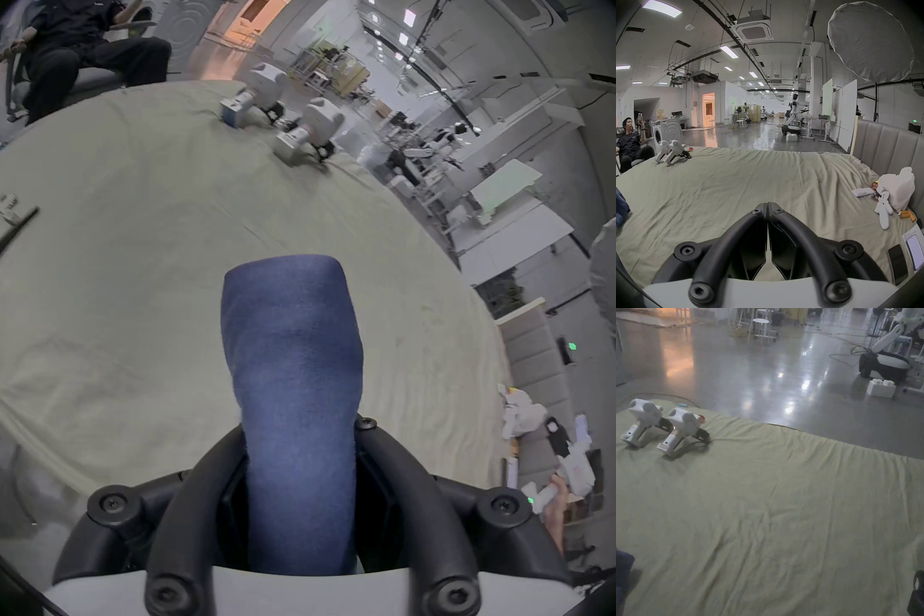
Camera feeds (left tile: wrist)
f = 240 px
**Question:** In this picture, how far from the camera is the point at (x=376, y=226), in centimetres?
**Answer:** It's roughly 64.1cm from the lens.

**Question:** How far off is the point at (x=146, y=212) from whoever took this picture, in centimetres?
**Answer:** Estimated at 25.1cm.

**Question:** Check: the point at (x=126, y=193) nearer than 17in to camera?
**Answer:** yes

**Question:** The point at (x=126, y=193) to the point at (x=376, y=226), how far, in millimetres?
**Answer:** Roughly 602mm.

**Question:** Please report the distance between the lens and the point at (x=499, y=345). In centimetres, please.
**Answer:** Around 107.1cm.

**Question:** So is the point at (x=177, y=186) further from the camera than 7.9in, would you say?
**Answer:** yes

